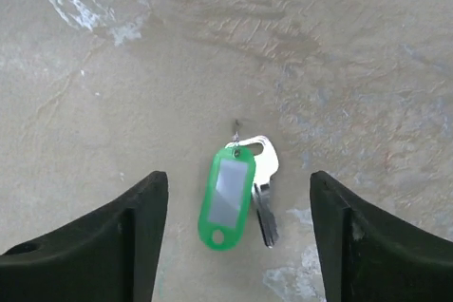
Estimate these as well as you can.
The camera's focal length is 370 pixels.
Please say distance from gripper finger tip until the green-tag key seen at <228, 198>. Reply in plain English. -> It measures 3.5 cm.
